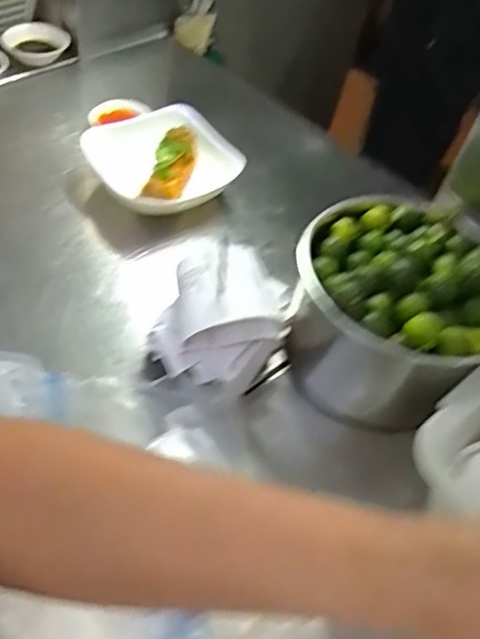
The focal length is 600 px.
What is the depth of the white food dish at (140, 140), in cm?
69.7
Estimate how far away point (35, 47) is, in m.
0.85
